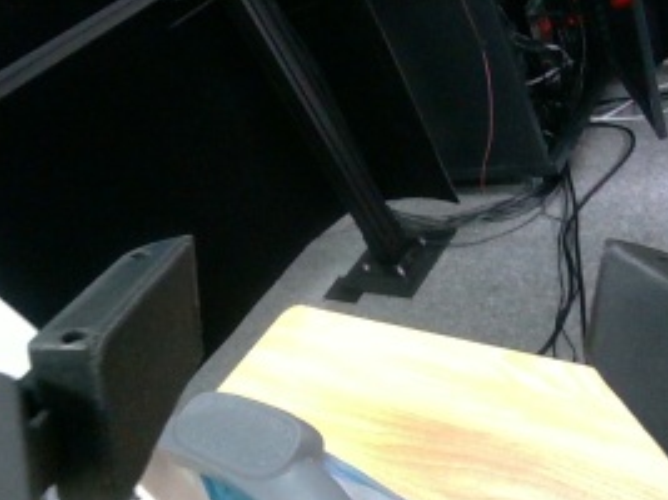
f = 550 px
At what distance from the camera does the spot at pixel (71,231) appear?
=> That's 116.2 centimetres.
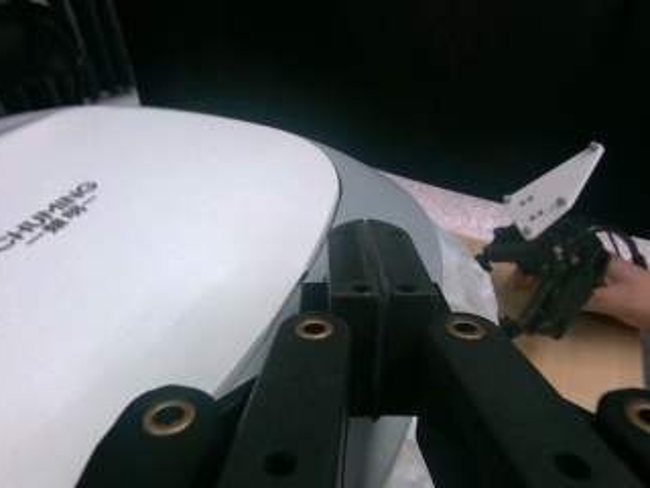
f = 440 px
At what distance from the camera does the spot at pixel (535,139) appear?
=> That's 113.6 centimetres.
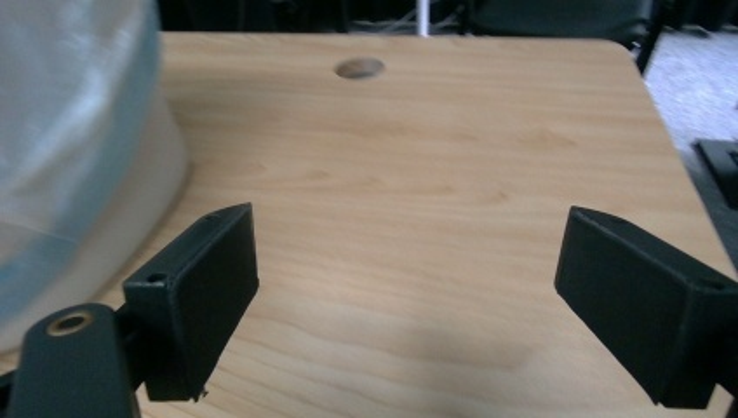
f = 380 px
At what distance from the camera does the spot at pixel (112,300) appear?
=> That's 20.6 centimetres.
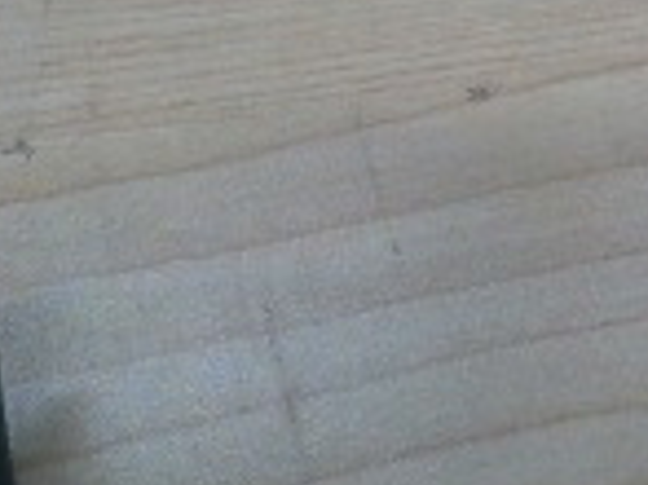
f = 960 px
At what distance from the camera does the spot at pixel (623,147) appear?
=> That's 11.3 centimetres.
